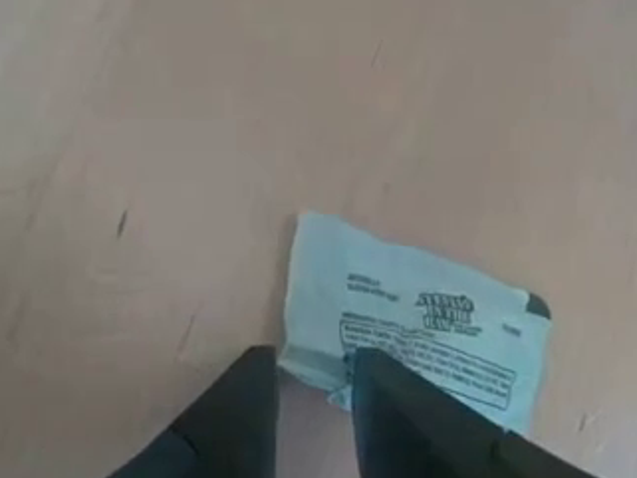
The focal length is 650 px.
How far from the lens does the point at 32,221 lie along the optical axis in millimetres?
83

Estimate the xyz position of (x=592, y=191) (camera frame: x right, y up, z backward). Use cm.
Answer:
(5.3, 0.9, -13.4)

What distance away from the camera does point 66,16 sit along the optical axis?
87 mm

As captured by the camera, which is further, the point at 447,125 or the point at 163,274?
the point at 447,125

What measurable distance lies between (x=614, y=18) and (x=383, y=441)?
102 millimetres

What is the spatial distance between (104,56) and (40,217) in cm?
2.4

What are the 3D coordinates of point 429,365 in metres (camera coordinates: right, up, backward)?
(0.018, -0.021, -0.108)

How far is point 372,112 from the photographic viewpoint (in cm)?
11.0

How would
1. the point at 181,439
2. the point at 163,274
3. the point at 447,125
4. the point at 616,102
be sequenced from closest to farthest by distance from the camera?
the point at 181,439 < the point at 163,274 < the point at 447,125 < the point at 616,102

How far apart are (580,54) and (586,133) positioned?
0.051ft

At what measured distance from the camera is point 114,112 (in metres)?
0.089

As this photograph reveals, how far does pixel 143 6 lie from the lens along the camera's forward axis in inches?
3.63

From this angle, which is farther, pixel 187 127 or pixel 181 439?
pixel 187 127

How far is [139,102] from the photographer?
0.299 ft

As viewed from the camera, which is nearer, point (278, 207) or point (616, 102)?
point (278, 207)

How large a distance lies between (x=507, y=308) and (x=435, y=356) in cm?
1.8

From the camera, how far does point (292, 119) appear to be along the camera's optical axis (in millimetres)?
103

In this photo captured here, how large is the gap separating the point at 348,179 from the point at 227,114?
23 millimetres

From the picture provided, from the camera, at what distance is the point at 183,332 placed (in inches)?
3.60

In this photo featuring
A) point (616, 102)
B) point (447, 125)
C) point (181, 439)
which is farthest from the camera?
point (616, 102)

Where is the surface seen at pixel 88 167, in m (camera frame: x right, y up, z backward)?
(-0.032, 0.010, -0.087)

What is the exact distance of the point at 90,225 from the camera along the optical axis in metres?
0.087

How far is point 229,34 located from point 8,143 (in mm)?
37
